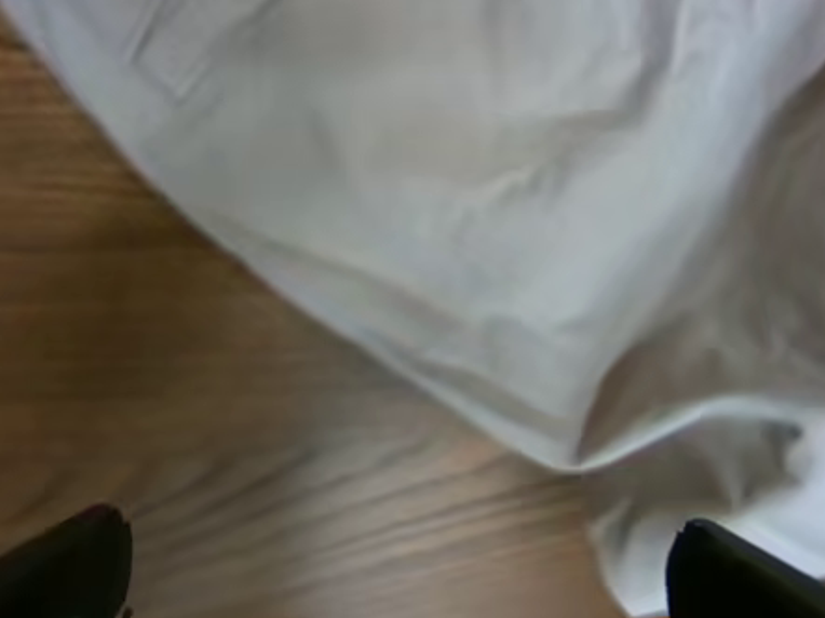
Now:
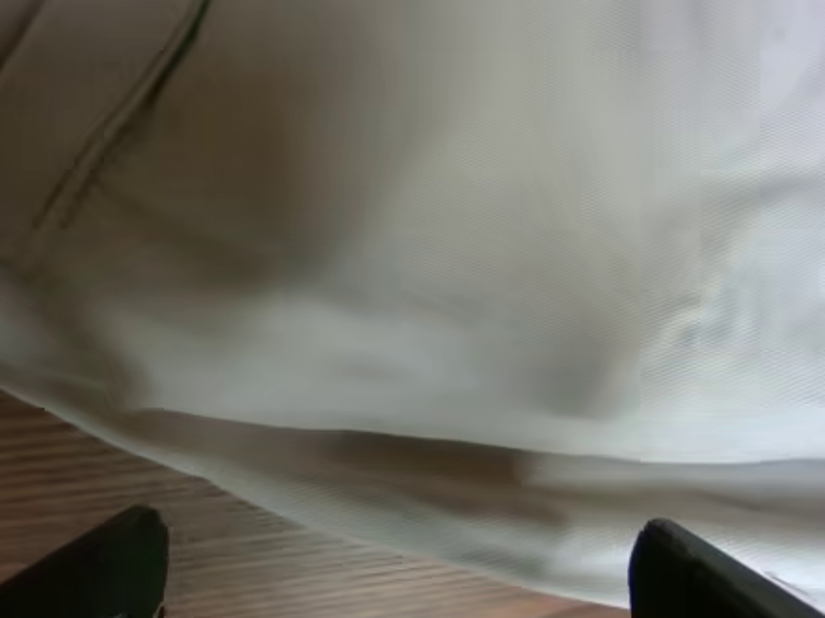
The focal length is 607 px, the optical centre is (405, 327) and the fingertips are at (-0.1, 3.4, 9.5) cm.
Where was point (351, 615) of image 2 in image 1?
[379, 431]
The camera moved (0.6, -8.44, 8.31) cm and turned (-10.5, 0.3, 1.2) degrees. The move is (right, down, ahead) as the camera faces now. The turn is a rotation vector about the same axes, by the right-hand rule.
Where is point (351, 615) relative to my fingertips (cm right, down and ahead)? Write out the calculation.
In image 1: (379, 431)
Lens distortion: small
With the camera's turn undone = (379, 431) rotated by (10.5, -0.3, -1.2) degrees = (377, 319)
Parallax in y = 319 - 615 = -296 px
Pixels from centre = 319 - 327 = -8 px
Depth = (focal length * move down - pixels from centre * move ahead) / parallax = (607 * (-8.44) - (-8) * 8.31) / (-296) = (-5123.08 - (-66.48)) / (-296) = -5056.6 / (-296) = 17.1 cm
Right of the camera = (x - centre x) * depth / focal length = (351 - 405) * 17.1 / 607 = -1.5 cm
Down from the camera = (y - centre y) * depth / focal length = (615 - 327) * 17.1 / 607 = 8.1 cm
Offset = (right, down, depth) - fingertips = (-1.5, 8.1, 17.1) - (-0.1, 3.4, 9.5) = (-1.4, 4.7, 7.6) cm
If I closed now, would that point be between the fingertips? no
